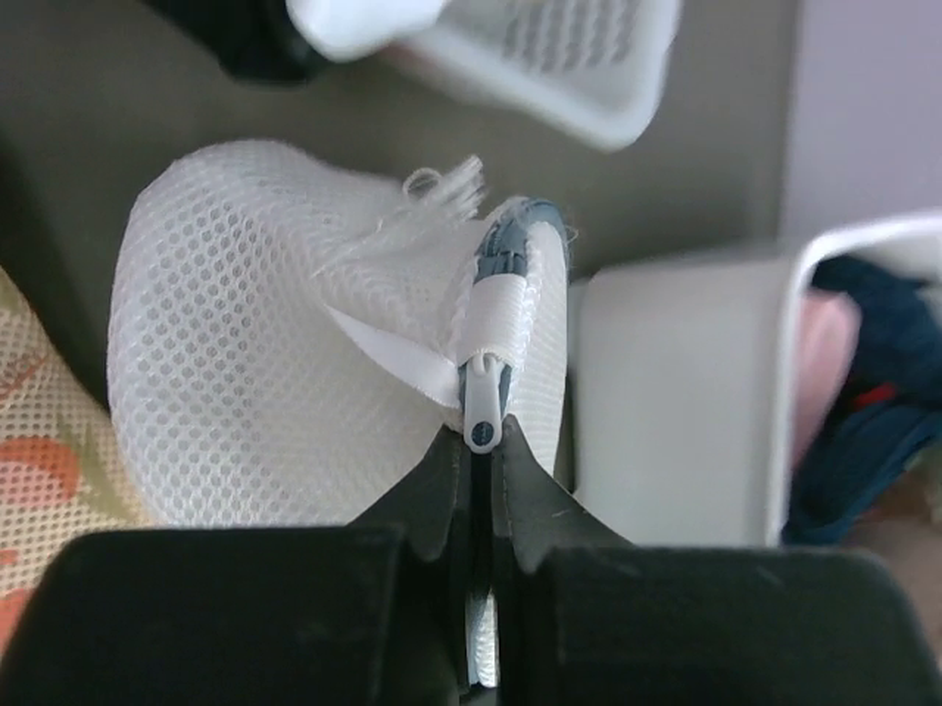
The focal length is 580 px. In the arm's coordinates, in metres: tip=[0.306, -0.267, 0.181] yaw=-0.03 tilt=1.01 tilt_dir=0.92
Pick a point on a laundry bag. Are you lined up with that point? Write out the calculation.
Laundry bag: at (312, 312)
Going straight down, the gripper lands at: (434, 415)
Error right in the picture: about -0.020 m
Error up in the picture: about 0.028 m
Picture right, in the arm's axes = (cos(yaw), sin(yaw)) = (cos(-0.03), sin(-0.03)) = (1.000, -0.030)
Picture up, in the arm's axes = (-sin(yaw), cos(yaw)) = (0.030, 1.000)
Move = error right * picture right + error up * picture up = -0.020 * (1.000, -0.030) + 0.028 * (0.030, 1.000) = (-0.019, 0.029) m
Goal = tip + move = (0.306, -0.267) + (-0.019, 0.029) = (0.287, -0.238) m
Distance to move = sqrt((-0.019)^2 + 0.029^2) = 0.035 m
Lined up (within 0.02 m)? 0.035 >= 0.02, so no
